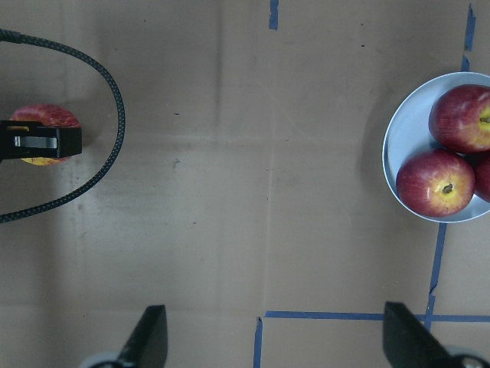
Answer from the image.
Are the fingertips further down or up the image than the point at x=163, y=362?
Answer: The fingertips are further up in the image.
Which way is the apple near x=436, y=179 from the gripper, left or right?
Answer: Right, I think.
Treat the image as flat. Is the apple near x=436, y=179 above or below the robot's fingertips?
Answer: The apple near x=436, y=179 appears above the robot's fingertips in the image.
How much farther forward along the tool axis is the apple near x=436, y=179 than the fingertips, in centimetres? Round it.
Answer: About 23 cm.
